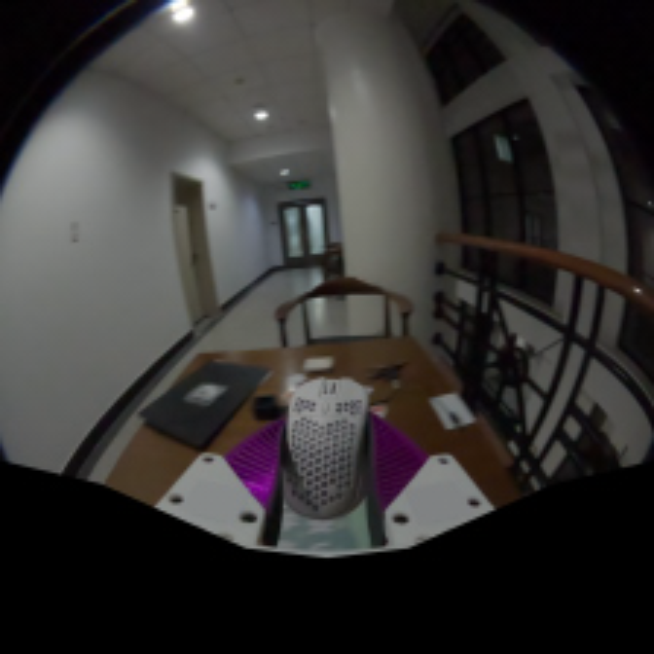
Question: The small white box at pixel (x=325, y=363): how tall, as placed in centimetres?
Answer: 1.7 cm

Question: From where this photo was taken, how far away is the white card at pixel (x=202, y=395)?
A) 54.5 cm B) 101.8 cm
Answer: A

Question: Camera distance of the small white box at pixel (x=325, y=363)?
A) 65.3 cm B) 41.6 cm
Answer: A

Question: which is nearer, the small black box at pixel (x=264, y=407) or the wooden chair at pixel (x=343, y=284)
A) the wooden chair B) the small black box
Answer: B

